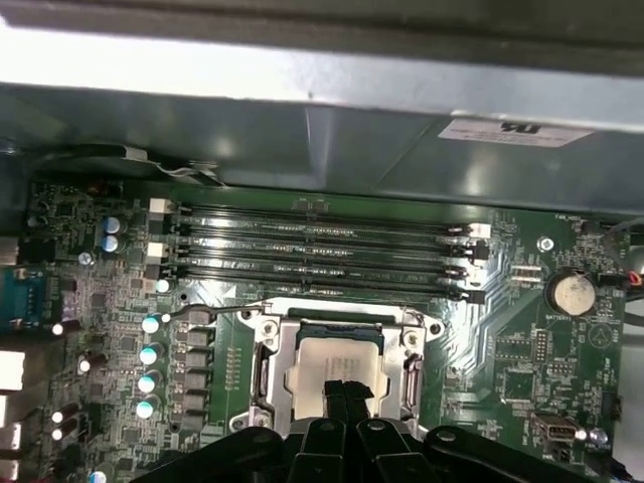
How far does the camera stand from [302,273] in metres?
0.198

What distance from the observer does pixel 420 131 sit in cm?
9.4

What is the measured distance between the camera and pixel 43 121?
121 millimetres

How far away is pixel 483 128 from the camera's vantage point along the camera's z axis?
0.287 feet

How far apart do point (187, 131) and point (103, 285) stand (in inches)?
4.46

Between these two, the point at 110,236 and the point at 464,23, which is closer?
the point at 464,23

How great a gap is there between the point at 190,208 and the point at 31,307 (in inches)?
3.63

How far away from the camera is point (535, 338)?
200 mm

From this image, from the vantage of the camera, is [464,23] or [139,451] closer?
[464,23]

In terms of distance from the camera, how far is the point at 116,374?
19.9cm

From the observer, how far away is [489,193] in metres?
0.175

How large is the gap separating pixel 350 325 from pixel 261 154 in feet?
0.306

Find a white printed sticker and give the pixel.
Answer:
(513, 131)

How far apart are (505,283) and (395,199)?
0.228 feet

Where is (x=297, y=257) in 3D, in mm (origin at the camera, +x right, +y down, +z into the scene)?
(-11, 5, 198)

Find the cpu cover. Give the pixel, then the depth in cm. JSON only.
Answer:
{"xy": [270, 367], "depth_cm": 19.3}

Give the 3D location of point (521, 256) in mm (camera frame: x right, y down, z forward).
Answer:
(101, 5, 199)

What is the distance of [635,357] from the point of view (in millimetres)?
214

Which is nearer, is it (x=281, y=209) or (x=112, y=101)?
(x=112, y=101)
